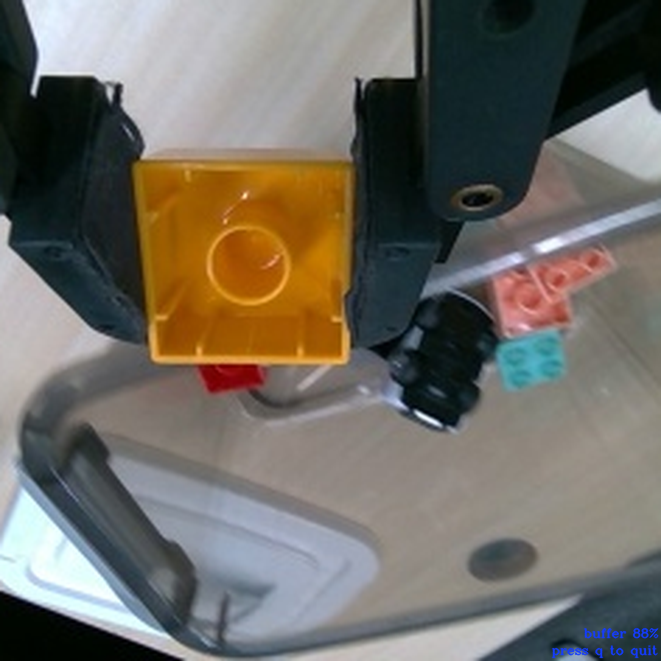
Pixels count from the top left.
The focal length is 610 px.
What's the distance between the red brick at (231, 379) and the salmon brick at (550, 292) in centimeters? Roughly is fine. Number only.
16
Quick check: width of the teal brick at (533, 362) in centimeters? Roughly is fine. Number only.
3
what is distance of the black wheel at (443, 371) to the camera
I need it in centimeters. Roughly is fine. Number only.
29
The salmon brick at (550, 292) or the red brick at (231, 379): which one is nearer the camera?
salmon brick
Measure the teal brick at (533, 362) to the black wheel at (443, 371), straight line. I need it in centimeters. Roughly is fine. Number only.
5
